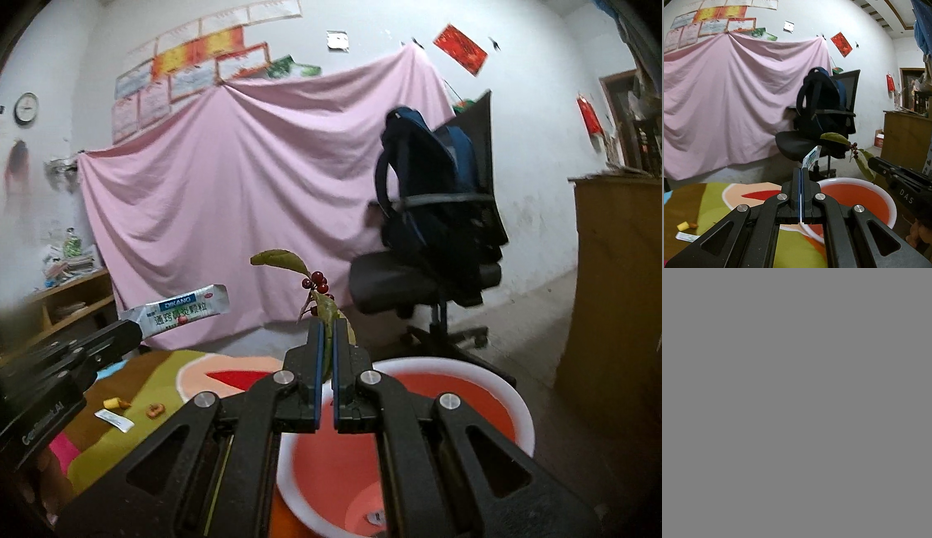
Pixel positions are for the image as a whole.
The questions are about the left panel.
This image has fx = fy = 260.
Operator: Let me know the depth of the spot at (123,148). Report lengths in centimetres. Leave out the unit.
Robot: 87.2
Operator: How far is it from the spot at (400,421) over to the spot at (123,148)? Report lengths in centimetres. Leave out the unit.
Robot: 145.8
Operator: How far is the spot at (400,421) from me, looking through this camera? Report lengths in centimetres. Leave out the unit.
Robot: 5.7
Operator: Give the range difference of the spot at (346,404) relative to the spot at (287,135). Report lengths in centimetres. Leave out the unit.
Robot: -90.8
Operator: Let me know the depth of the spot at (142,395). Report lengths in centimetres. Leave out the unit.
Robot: 26.3
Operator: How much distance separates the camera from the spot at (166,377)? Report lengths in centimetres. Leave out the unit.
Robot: 30.6
